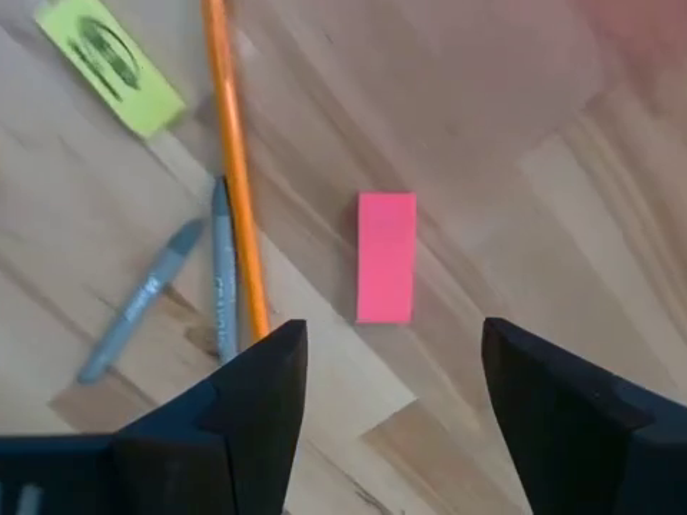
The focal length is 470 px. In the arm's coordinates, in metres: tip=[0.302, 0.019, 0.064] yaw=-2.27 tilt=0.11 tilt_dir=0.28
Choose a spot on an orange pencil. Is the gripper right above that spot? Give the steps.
Orange pencil: at (254, 271)
Where the gripper would land: (400, 253)
Error right in the image ≈ -0.055 m
Error up in the image ≈ -0.007 m
Image right, in the arm's axes = (cos(yaw), sin(yaw)) = (cos(-2.27), sin(-2.27)) = (-0.644, -0.765)
Image up, in the arm's axes = (-sin(yaw), cos(yaw)) = (0.765, -0.644)
Move = error right × image right + error up × image up = -0.055 × (-0.644, -0.765) + (-0.007) × (0.765, -0.644) = (0.030, 0.047) m
Target = tip + move = (0.302, 0.019) + (0.030, 0.047) = (0.332, 0.066) m
Distance to move = √(0.030² + 0.047²) = 0.056 m
Lined up (within 0.02 m)? 0.056 ≥ 0.02, so no
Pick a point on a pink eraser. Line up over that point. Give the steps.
Pink eraser: at (387, 216)
Where the gripper would land: (400, 253)
Error right in the image ≈ -0.005 m
Error up in the image ≈ 0.014 m
Image right, in the arm's axes = (cos(yaw), sin(yaw)) = (cos(-2.27), sin(-2.27)) = (-0.644, -0.765)
Image up, in the arm's axes = (-sin(yaw), cos(yaw)) = (0.765, -0.644)
Move = error right × image right + error up × image up = -0.005 × (-0.644, -0.765) + 0.014 × (0.765, -0.644) = (0.014, -0.005) m
Target = tip + move = (0.302, 0.019) + (0.014, -0.005) = (0.316, 0.014) m
Distance to move = √(0.014² + (-0.005)²) = 0.015 m
Already lined up (within 0.02 m)? 0.015 < 0.02, so yes
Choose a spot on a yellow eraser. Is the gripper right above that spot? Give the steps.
Yellow eraser: at (79, 23)
Where the gripper would land: (400, 253)
Error right in the image ≈ -0.110 m
Error up in the image ≈ 0.080 m
Image right, in the arm's axes = (cos(yaw), sin(yaw)) = (cos(-2.27), sin(-2.27)) = (-0.644, -0.765)
Image up, in the arm's axes = (-sin(yaw), cos(yaw)) = (0.765, -0.644)
Move = error right × image right + error up × image up = -0.110 × (-0.644, -0.765) + 0.080 × (0.765, -0.644) = (0.132, 0.033) m
Target = tip + move = (0.302, 0.019) + (0.132, 0.033) = (0.434, 0.052) m
Distance to move = √(0.132² + 0.033²) = 0.136 m
Lined up (within 0.02 m)? 0.136 ≥ 0.02, so no
